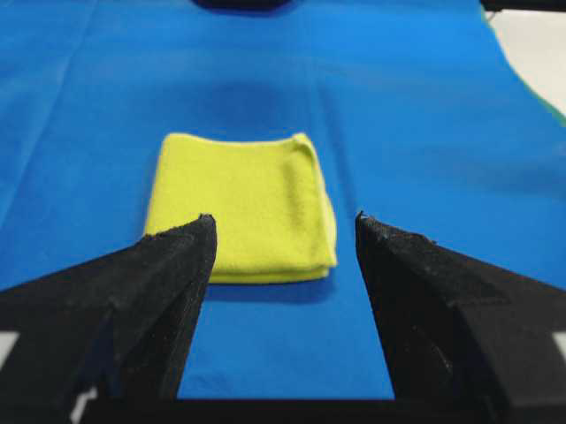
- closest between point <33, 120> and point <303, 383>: point <303, 383>
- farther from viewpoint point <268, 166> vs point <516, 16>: point <516, 16>
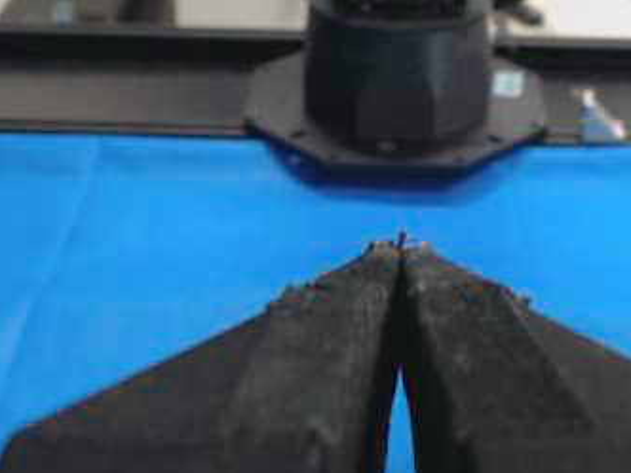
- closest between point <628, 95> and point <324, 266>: point <324, 266>
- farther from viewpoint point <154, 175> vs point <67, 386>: point <154, 175>
